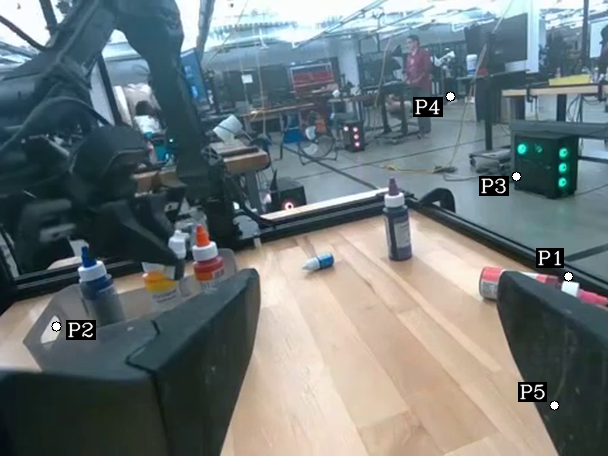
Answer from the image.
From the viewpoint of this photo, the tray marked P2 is 44.9cm away.
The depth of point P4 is 453.0cm.
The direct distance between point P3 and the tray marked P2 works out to 345.5cm.
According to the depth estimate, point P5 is 7.9cm from the camera.
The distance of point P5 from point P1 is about 43.4cm.
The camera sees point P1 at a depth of 43.5cm.
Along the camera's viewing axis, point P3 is 321.5cm out.
